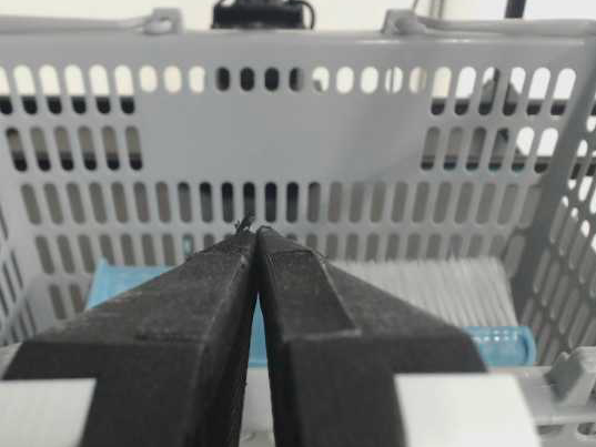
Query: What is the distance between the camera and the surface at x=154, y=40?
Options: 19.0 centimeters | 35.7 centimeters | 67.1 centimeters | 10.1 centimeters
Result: 35.7 centimeters
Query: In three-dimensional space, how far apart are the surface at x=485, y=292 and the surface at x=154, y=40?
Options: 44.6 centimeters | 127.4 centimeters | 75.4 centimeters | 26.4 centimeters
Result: 26.4 centimeters
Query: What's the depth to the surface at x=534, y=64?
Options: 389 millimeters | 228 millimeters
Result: 389 millimeters
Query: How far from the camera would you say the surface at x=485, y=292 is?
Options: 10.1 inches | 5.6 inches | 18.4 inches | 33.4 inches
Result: 18.4 inches
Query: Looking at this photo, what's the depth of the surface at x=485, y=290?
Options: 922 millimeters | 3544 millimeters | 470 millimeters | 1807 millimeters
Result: 470 millimeters
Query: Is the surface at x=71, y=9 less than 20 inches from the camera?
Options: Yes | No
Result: No
